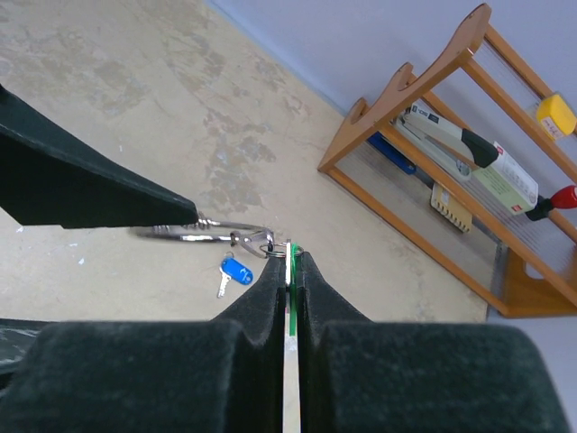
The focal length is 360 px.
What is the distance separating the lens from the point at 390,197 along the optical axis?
0.669 m

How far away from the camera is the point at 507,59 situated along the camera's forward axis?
1.382 ft

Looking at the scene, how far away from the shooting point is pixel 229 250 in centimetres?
49.1

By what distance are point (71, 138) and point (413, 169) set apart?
0.669 metres

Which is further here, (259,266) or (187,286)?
(259,266)

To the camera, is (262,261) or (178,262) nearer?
(178,262)

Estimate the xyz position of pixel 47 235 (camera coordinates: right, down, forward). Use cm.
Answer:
(-28.2, 1.7, 39.9)

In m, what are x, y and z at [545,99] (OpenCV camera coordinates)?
(0.300, -0.145, 0.417)

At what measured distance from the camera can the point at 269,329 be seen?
7.1cm

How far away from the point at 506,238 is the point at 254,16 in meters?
0.576

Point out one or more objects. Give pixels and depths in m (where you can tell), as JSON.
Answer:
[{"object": "silver keyring", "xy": [216, 234]}, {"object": "blue-headed key", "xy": [235, 270], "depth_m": 0.481}, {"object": "green-headed key", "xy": [293, 280], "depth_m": 0.110}]

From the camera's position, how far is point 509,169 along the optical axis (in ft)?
1.752

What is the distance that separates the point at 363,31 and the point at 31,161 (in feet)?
1.925

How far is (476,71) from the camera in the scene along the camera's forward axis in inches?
14.45

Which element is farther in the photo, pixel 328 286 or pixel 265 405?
pixel 328 286

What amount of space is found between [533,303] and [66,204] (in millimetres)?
769

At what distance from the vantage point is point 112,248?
42.5 cm

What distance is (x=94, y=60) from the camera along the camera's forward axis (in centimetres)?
49.3
